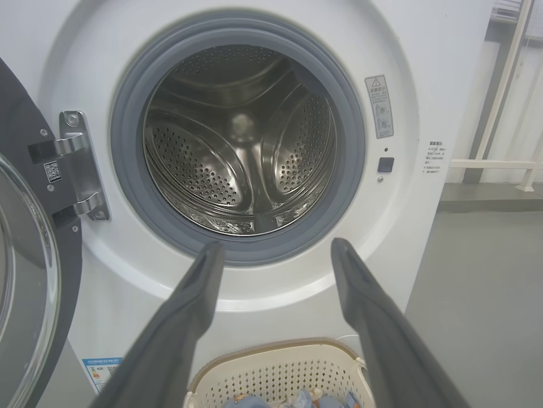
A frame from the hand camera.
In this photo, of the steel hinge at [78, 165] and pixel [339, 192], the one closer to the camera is the steel hinge at [78, 165].
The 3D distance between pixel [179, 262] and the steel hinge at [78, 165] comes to 18.1cm.
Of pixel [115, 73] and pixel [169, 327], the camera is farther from pixel [115, 73].
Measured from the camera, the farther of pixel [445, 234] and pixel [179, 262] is pixel [445, 234].
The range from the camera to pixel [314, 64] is 33.3cm.
